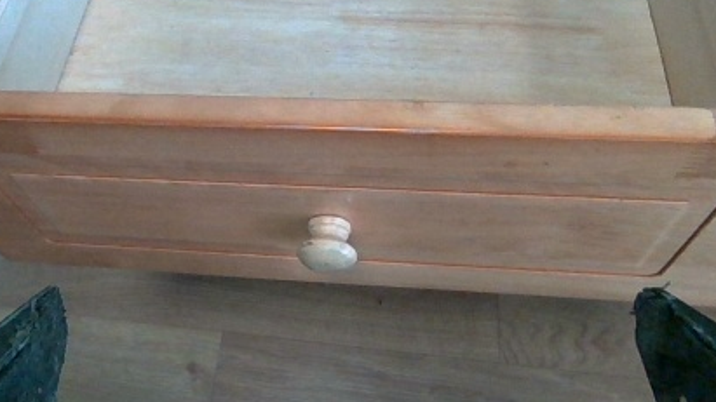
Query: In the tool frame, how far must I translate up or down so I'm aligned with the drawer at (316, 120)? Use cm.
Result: 4.0 down
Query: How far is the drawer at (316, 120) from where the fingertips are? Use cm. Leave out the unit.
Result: 14.0
